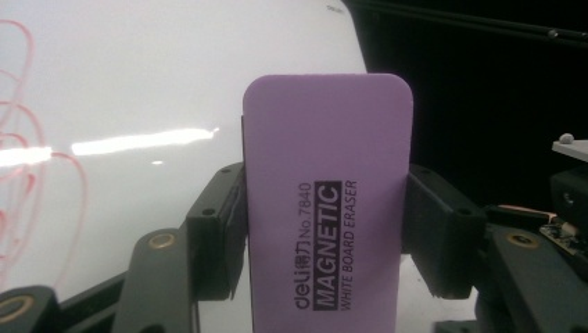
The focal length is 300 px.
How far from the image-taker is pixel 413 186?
0.083 m

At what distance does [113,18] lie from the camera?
0.179 metres

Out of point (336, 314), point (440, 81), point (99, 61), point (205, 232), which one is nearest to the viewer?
point (205, 232)

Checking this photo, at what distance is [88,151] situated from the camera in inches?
6.25

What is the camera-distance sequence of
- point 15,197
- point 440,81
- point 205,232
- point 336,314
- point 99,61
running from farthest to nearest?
point 440,81
point 99,61
point 15,197
point 336,314
point 205,232

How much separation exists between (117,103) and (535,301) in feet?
0.646

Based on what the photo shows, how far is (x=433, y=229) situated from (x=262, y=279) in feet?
0.166

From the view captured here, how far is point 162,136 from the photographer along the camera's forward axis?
0.609ft

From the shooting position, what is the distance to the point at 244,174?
0.309ft

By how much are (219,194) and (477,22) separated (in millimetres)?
1121

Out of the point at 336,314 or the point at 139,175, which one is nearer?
the point at 336,314

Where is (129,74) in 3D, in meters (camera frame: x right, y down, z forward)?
(-0.099, -0.056, 0.180)

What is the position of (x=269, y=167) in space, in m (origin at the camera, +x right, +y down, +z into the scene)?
(-0.007, 0.000, 0.086)

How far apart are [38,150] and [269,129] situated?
0.438 ft

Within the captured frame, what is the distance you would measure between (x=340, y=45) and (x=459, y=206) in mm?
291

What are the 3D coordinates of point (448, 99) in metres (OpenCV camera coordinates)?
(0.533, -0.233, 1.035)

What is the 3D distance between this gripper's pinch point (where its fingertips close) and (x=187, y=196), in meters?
0.107

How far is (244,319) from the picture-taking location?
0.637ft

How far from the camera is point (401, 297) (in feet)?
0.971

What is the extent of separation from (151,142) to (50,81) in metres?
0.056

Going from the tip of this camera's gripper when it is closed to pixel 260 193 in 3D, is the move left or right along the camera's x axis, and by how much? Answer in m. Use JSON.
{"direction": "left", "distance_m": 0.019}

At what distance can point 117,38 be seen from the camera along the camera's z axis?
179mm

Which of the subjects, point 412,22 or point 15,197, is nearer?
point 15,197

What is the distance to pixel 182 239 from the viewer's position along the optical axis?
0.069 m

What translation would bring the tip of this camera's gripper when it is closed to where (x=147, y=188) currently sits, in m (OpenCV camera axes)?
(-0.094, 0.005, 0.060)

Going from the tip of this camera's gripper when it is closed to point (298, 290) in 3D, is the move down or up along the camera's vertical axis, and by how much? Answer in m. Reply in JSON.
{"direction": "down", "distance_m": 0.030}
